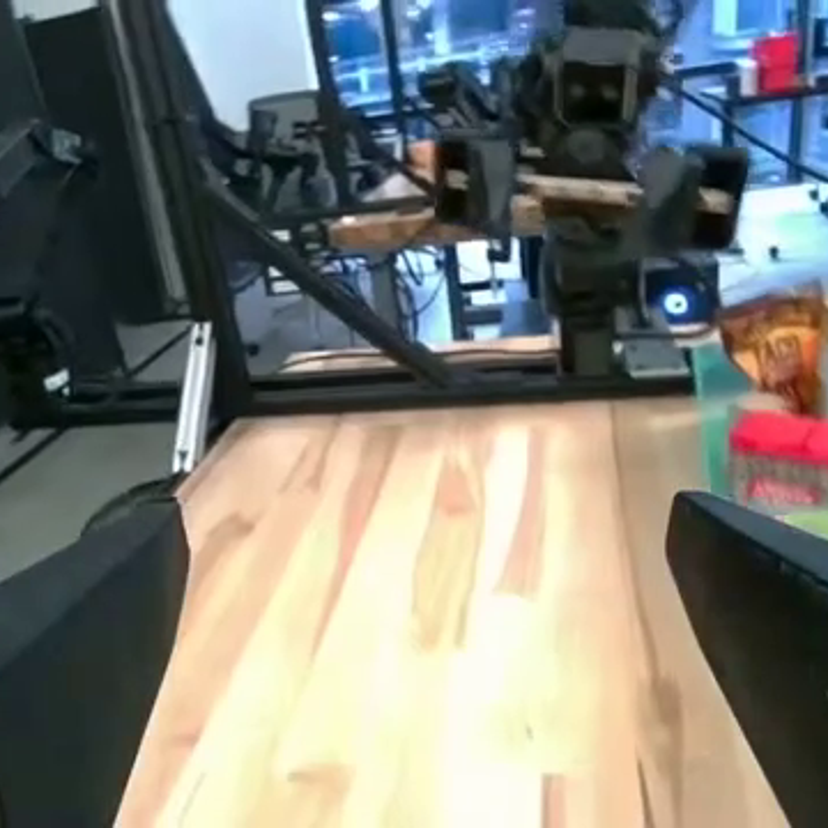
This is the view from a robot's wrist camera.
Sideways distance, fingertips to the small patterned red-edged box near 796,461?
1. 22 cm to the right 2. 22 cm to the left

1

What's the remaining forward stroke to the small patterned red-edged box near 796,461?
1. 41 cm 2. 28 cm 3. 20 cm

2

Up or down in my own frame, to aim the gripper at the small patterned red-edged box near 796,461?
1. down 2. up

1

